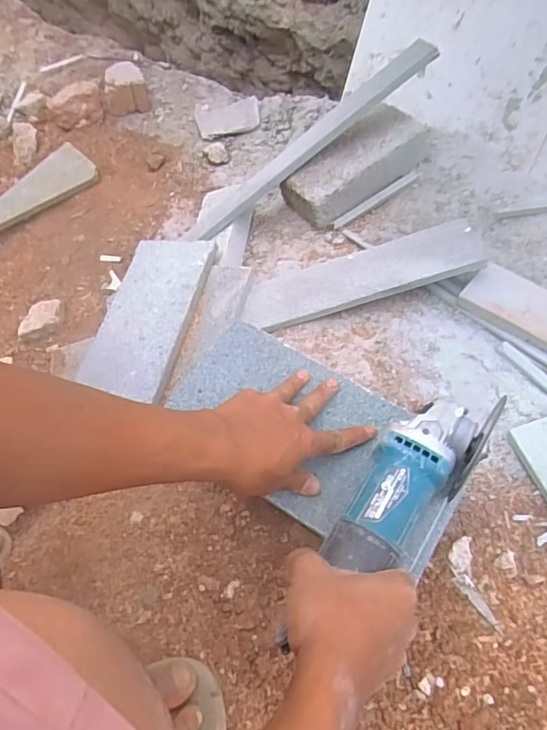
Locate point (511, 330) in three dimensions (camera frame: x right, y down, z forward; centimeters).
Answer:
(29.0, -4.2, 62.2)

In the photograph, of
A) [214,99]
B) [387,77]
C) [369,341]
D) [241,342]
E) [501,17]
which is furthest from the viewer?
[501,17]

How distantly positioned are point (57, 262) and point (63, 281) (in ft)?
0.15

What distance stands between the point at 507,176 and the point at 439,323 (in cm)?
27.7

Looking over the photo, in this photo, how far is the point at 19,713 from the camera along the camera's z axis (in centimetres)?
10.8

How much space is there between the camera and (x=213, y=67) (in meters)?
1.89

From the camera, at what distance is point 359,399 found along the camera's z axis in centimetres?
52.5

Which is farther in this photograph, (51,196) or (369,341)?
(51,196)

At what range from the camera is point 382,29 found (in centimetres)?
126.6

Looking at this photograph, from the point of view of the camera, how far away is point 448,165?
30.65 inches

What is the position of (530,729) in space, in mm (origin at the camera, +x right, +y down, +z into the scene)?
(213, 301, 418)

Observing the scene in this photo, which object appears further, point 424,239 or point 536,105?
point 536,105

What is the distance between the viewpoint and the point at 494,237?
0.71m

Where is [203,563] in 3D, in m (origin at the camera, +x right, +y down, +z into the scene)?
(-0.071, 0.201, 0.519)

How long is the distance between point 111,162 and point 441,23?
85.8cm

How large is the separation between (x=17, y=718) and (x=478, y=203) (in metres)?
0.78

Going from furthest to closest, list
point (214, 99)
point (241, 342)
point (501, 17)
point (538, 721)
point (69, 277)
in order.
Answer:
1. point (501, 17)
2. point (214, 99)
3. point (69, 277)
4. point (241, 342)
5. point (538, 721)

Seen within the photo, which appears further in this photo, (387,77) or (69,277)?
(69,277)

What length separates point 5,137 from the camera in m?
1.05

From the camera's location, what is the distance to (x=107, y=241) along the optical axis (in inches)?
34.91

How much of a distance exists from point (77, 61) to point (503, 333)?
1156 millimetres

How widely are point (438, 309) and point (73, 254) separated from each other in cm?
60.8

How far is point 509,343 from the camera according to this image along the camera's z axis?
620mm
